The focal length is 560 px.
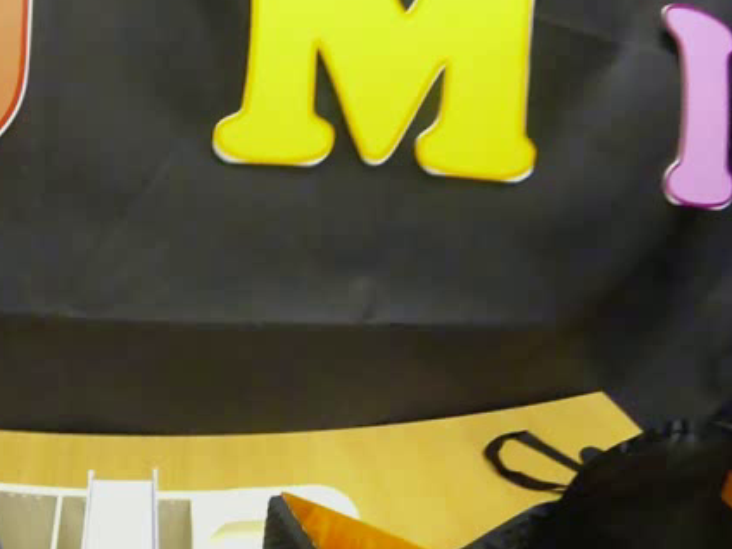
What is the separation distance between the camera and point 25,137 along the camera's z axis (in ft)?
1.30

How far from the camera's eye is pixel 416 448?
664mm

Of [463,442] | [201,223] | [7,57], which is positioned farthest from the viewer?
[463,442]

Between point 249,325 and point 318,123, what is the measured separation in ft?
0.77

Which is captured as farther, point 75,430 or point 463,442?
point 463,442

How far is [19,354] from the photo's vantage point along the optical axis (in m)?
0.46

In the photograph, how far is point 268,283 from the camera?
1.763 feet

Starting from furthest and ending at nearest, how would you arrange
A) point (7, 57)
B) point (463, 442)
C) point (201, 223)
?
point (463, 442), point (201, 223), point (7, 57)

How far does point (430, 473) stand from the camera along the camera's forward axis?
24.45 inches

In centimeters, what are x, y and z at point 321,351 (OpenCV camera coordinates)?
(-4.5, 9.3, 59.2)

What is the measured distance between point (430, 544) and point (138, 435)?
1.170 ft

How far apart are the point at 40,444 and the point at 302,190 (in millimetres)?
414

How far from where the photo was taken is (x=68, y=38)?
1.257 feet

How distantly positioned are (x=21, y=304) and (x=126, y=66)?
27.5 cm

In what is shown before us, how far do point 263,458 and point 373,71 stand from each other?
18.52 inches

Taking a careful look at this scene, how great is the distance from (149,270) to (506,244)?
39.4 cm

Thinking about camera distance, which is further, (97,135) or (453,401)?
(453,401)

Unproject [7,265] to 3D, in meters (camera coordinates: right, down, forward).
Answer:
(-0.323, -0.010, 0.427)

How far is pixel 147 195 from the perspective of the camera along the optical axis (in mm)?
464

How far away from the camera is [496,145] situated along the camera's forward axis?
0.57 meters

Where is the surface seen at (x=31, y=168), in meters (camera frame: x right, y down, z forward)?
(-0.284, -0.110, 0.409)

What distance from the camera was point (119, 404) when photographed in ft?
1.76

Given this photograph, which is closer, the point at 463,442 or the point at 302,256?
the point at 302,256
